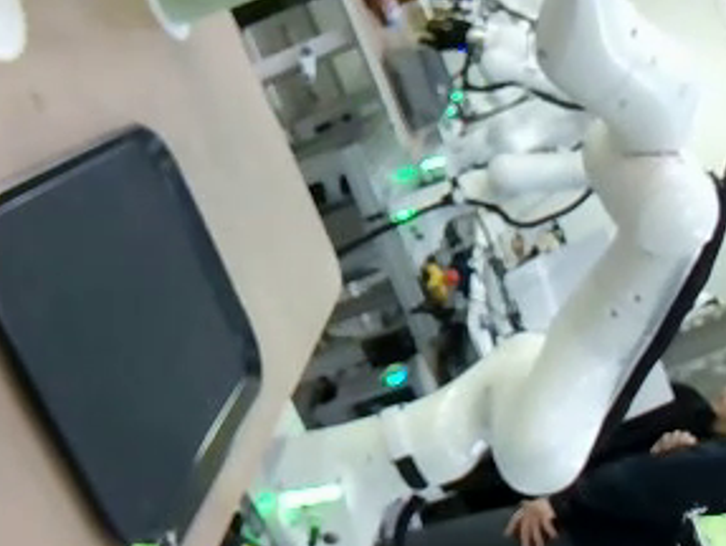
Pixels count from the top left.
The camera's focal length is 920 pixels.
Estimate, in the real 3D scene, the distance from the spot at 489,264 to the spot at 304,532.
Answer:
Somewhere around 1975 millimetres.
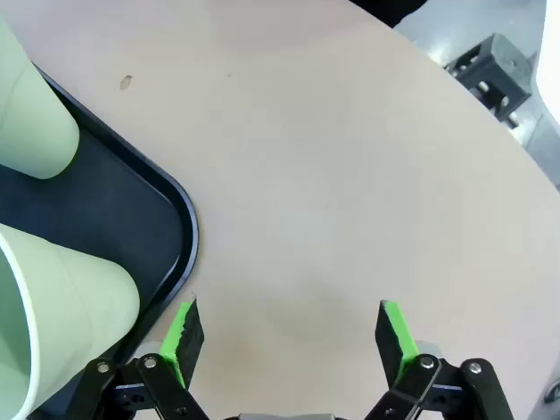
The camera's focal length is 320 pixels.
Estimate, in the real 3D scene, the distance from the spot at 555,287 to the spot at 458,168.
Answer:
Somewhere around 210 millimetres.
